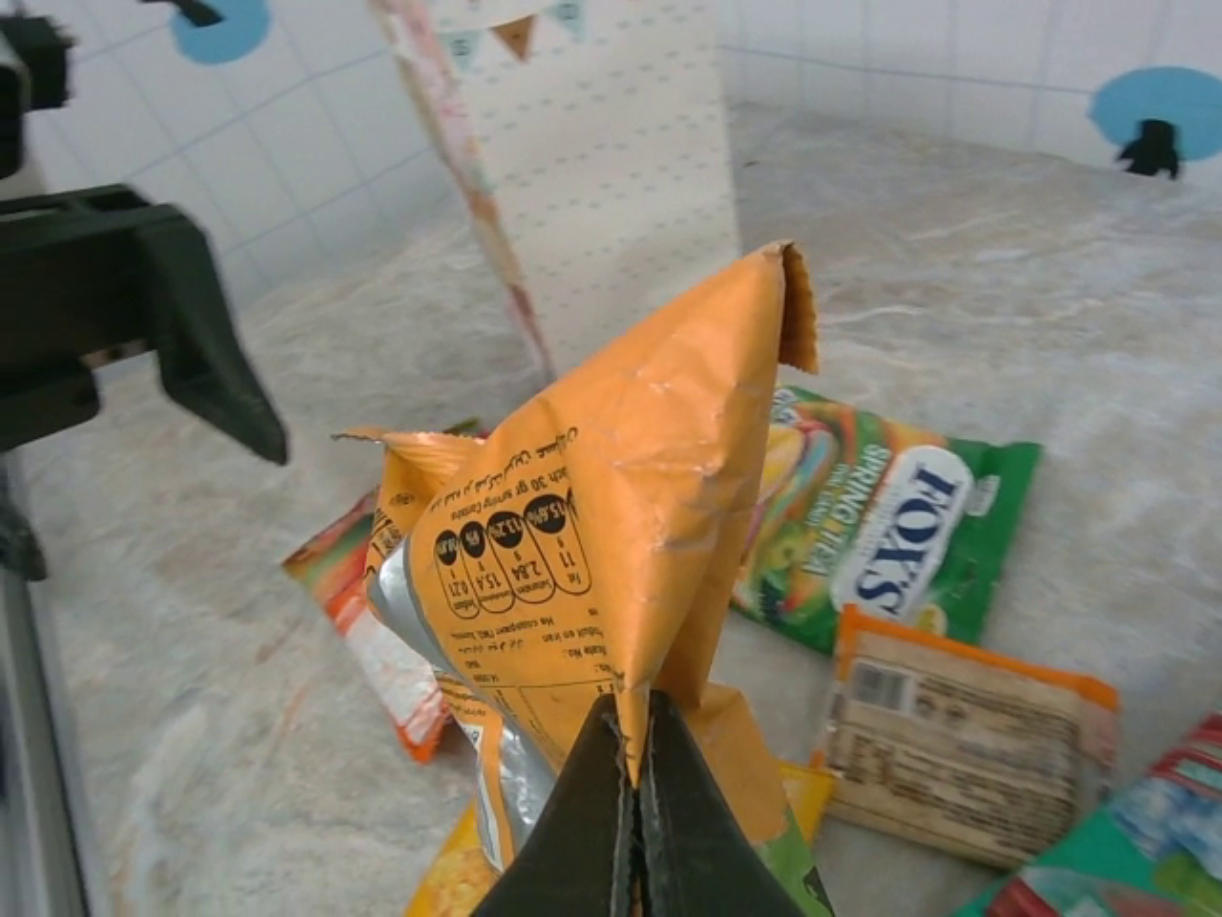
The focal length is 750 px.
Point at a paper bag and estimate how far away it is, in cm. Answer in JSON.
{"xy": [575, 115], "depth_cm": 30.9}
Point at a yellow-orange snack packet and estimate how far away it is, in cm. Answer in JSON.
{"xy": [974, 753], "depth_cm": 26.2}
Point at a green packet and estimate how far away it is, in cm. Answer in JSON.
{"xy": [884, 516], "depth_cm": 33.1}
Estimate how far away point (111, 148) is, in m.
0.62
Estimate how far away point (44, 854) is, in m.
0.34
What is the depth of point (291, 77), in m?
0.68
